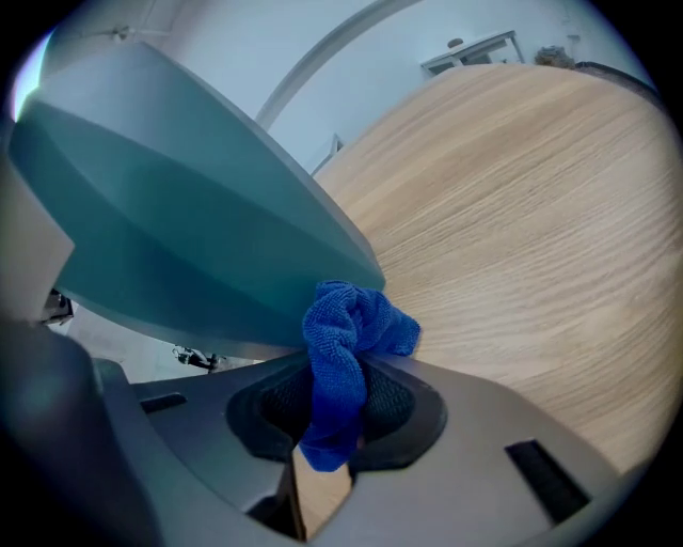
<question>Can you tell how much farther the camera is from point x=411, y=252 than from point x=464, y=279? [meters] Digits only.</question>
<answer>0.04</answer>
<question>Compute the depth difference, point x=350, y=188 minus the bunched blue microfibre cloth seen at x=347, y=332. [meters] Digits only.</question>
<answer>0.24</answer>
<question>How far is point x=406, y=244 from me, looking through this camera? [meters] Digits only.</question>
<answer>0.16</answer>
